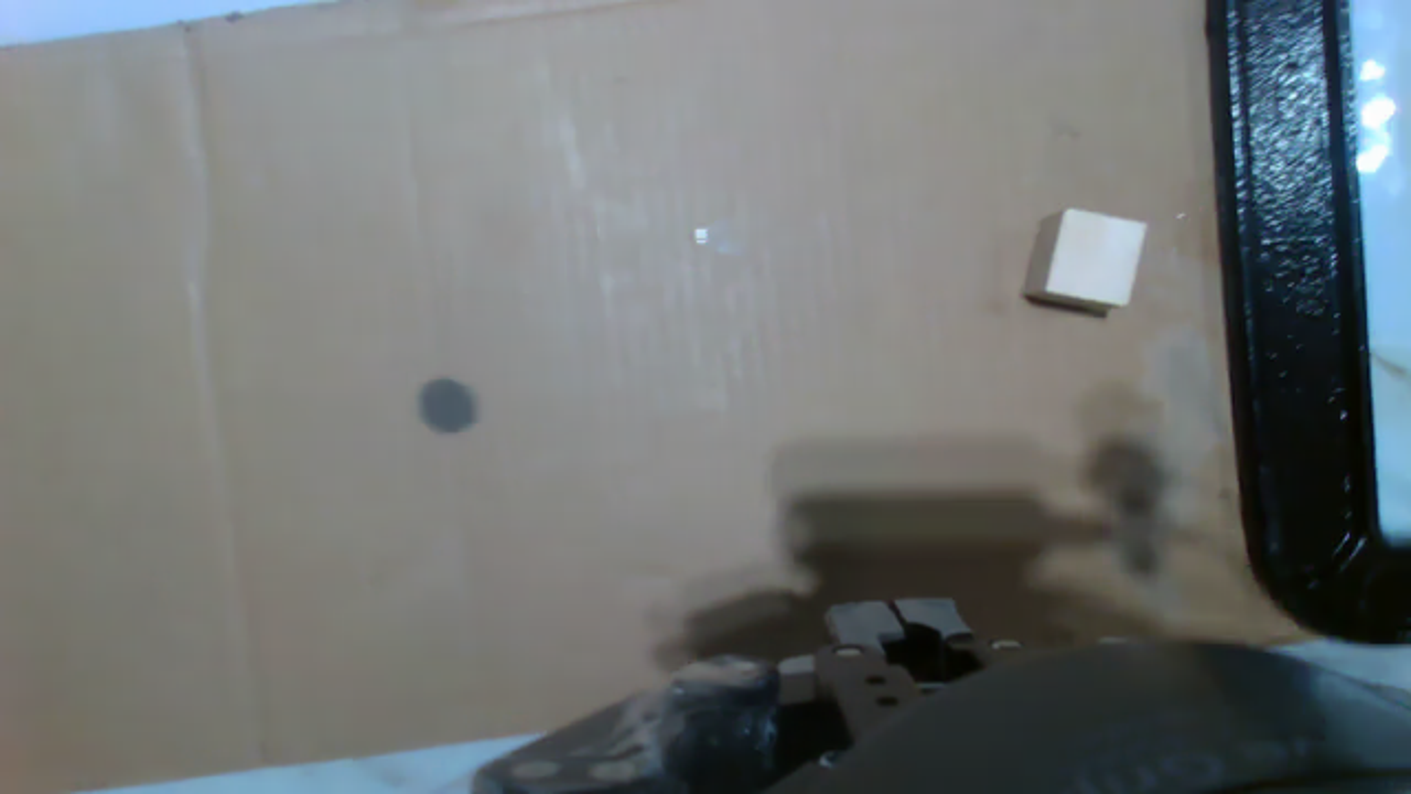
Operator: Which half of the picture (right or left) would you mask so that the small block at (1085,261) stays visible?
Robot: left
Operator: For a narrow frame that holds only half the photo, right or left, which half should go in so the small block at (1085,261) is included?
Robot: right
